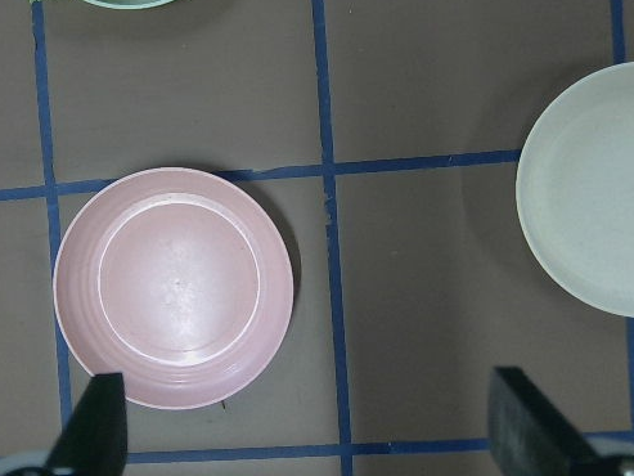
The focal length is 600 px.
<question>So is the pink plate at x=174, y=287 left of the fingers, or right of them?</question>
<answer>left</answer>
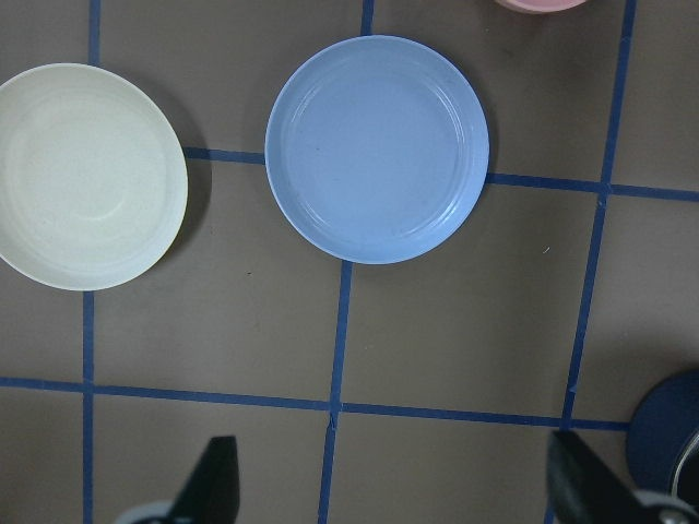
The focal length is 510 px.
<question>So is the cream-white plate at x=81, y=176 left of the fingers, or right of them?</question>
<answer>left</answer>
